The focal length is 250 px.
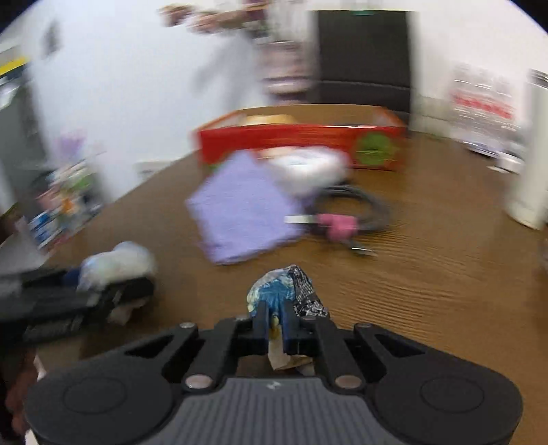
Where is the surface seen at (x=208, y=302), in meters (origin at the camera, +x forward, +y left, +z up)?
(0.194, 0.053, -0.044)

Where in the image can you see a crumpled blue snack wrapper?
[284,291]

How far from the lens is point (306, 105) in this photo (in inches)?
20.10

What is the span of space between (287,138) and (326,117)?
0.745 feet

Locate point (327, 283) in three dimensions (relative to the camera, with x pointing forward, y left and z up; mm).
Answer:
(196, -41, -29)

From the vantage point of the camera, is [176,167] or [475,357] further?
[176,167]

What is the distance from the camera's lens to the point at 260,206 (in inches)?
10.48

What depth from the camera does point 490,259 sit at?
188 millimetres

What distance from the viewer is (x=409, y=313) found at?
0.163m

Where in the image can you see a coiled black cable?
(353, 212)

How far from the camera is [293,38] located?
1.767ft

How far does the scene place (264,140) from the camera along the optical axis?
0.367 meters

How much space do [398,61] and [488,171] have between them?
0.305 meters

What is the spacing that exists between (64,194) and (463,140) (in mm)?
2108

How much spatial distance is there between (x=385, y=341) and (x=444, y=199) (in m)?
0.289

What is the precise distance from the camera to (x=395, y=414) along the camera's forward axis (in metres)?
0.041

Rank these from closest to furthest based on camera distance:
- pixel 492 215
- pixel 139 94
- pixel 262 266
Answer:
pixel 262 266, pixel 492 215, pixel 139 94

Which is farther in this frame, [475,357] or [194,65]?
[194,65]

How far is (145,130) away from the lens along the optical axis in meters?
0.993
